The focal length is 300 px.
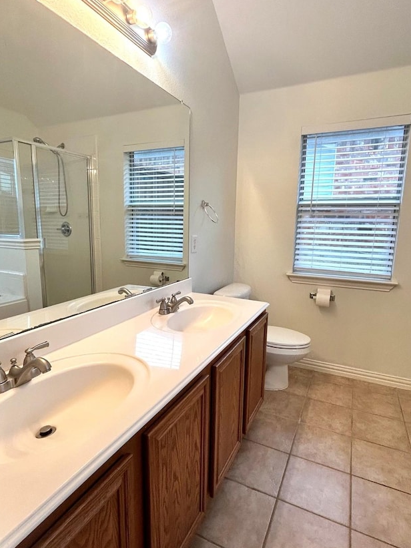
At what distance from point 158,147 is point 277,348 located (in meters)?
1.59

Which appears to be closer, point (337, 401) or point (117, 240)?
point (117, 240)

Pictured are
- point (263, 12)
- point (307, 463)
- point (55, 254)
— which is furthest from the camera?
point (263, 12)

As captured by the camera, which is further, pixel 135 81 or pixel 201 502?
pixel 135 81

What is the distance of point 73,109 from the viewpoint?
118 cm

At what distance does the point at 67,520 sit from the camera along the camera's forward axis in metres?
0.57

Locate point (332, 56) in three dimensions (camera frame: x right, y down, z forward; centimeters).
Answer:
(92, -157, 219)

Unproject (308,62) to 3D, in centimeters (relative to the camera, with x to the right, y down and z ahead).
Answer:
(77, -157, 226)

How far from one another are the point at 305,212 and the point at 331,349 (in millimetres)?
1222

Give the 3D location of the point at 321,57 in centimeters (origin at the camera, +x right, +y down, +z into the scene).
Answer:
(84, -157, 221)

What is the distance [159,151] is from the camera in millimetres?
1712

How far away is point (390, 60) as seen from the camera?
2.12 metres

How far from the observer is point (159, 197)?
69.5 inches

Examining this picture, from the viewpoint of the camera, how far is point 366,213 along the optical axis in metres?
2.41

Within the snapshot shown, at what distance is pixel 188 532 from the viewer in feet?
3.53

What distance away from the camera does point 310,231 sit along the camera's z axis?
2.62m

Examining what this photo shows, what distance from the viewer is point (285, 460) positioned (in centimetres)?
171

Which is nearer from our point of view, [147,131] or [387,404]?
[147,131]

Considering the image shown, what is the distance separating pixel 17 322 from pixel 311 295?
2229mm

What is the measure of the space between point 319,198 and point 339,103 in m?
0.72

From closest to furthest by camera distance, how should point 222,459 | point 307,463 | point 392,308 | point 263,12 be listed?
point 222,459, point 307,463, point 263,12, point 392,308

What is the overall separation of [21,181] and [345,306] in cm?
244

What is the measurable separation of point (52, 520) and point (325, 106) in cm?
284
